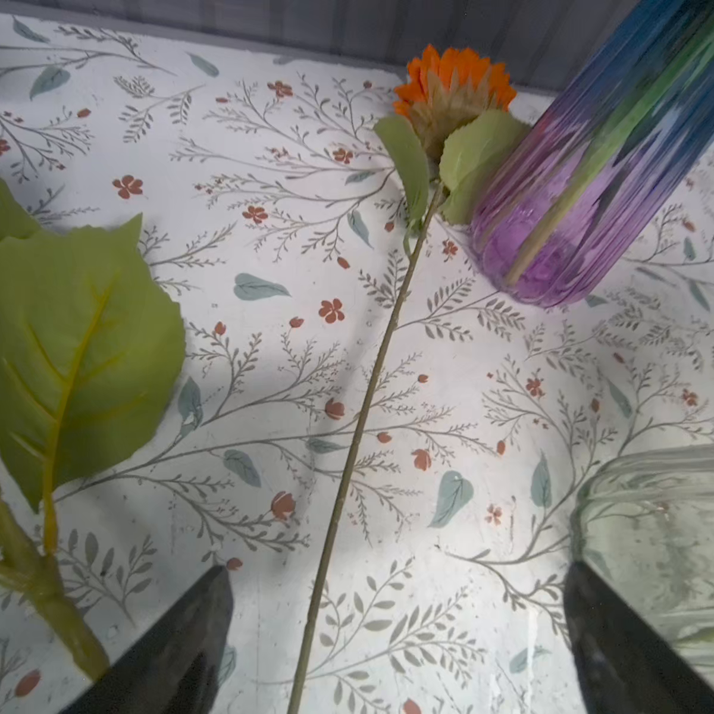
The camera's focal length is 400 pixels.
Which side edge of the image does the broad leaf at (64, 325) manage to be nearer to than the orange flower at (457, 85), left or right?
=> Left
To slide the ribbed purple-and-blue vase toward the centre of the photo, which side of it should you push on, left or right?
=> Right
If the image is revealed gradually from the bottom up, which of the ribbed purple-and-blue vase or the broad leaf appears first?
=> The broad leaf
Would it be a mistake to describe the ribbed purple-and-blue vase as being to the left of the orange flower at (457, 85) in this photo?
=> Yes
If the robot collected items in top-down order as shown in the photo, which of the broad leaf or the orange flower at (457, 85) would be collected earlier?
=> The orange flower
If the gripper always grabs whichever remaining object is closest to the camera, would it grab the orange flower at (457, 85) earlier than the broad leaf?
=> No
